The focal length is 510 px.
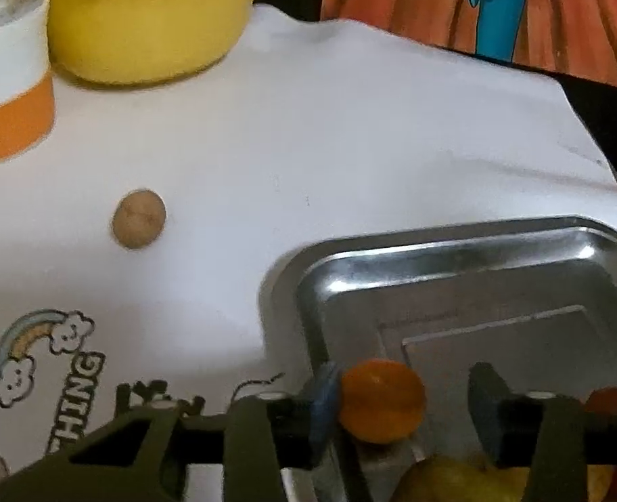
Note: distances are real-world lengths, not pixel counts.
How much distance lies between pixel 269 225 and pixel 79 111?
19.2cm

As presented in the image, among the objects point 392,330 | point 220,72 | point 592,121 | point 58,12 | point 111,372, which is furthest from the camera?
point 592,121

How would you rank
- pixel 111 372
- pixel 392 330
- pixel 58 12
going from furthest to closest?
pixel 58 12, pixel 392 330, pixel 111 372

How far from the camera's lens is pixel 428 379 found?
0.203m

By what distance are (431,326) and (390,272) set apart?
34mm

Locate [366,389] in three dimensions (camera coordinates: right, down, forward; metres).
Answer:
(0.020, 0.049, 0.173)

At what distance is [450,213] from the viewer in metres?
0.286

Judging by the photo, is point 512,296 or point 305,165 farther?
point 305,165

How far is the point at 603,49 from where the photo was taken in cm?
67.5

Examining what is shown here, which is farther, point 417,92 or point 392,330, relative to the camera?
point 417,92

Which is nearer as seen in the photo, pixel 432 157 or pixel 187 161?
pixel 187 161

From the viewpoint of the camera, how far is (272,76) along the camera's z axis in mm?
395

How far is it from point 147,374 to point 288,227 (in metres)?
0.111

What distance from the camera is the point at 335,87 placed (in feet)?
1.277

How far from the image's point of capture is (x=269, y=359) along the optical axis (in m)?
0.208

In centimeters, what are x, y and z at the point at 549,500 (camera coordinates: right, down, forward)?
(3.3, 3.6, 5.9)

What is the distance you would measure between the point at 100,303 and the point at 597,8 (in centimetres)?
79.0

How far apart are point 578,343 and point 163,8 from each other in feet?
1.053

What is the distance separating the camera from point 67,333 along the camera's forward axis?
0.683 feet

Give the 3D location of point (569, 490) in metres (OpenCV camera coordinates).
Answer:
(0.037, 0.036, 0.061)

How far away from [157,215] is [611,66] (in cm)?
79.3

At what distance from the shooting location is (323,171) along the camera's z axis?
307mm

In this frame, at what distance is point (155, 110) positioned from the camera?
0.346 m
